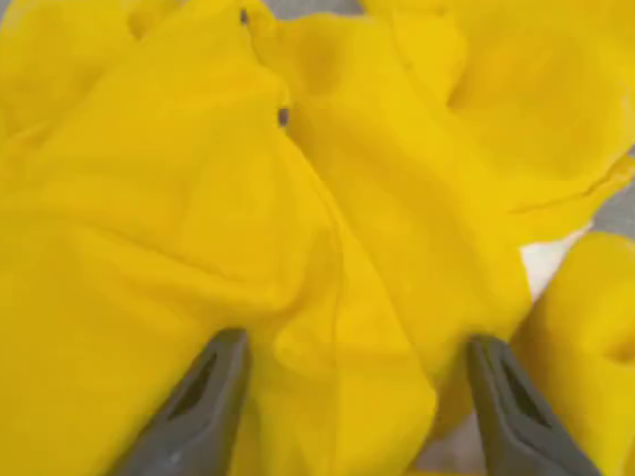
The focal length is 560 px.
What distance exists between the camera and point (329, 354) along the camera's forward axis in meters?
0.103

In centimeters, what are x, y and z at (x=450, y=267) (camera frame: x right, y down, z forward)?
(2.7, 0.6, 11.2)

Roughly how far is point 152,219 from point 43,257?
0.069 feet

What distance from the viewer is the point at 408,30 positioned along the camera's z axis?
0.143 metres

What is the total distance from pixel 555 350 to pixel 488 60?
79 millimetres

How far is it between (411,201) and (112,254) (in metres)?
0.060

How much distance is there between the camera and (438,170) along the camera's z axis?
11.6 centimetres

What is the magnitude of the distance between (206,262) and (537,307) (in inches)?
2.78

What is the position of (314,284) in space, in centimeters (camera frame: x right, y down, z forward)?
(0.0, 0.9, 11.0)

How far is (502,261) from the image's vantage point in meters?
0.113

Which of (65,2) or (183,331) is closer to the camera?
(183,331)

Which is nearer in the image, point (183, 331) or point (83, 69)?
point (183, 331)

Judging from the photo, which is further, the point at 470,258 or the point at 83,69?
the point at 83,69

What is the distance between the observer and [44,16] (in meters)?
0.147

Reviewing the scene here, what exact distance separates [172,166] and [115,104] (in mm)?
21

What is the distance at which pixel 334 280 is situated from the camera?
0.359 ft

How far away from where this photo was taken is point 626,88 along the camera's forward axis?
0.433ft

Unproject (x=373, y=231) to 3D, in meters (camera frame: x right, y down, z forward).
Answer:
(0.012, -0.001, 0.117)

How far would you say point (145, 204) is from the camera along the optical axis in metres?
0.114

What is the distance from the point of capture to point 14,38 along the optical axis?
14.8cm

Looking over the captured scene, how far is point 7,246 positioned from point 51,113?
2.19 inches
